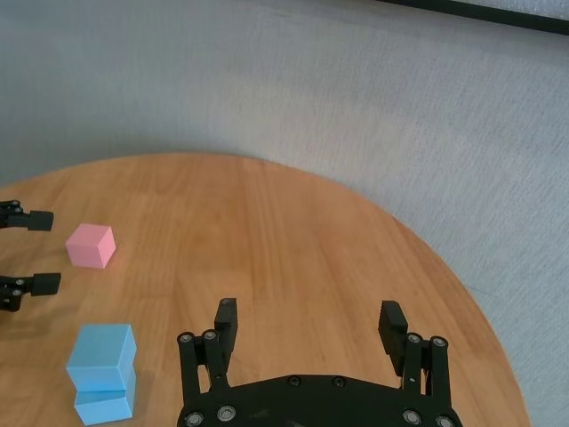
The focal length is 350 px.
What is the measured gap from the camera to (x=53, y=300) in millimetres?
307

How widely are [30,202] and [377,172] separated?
440 mm

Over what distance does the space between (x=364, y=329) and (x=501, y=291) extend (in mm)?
328

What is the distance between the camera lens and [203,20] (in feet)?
1.539

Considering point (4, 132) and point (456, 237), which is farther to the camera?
point (4, 132)

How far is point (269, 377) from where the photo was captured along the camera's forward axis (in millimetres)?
277

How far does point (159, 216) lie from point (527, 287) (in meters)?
0.524

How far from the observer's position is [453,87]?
16.03 inches

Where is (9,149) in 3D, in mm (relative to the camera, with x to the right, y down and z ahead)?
(-599, -143, 755)

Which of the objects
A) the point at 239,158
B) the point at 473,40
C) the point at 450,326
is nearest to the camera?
the point at 450,326

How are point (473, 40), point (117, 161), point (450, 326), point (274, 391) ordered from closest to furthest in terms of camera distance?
point (274, 391), point (450, 326), point (473, 40), point (117, 161)

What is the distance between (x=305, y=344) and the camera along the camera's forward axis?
30.3cm

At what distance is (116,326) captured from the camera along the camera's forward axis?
230mm

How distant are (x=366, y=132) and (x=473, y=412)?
33.5 cm

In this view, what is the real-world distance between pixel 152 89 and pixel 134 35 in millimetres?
79

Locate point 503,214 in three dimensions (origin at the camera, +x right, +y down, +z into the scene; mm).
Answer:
(293, -1, 466)

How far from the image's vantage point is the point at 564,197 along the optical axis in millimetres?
427

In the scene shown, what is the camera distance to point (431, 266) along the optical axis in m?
0.400

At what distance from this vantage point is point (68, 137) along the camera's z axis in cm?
68.0

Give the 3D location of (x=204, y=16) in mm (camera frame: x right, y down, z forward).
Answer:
(-108, -267, 466)

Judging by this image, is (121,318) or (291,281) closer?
(121,318)

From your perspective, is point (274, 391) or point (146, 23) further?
point (146, 23)

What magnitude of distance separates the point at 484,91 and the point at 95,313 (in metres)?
0.464
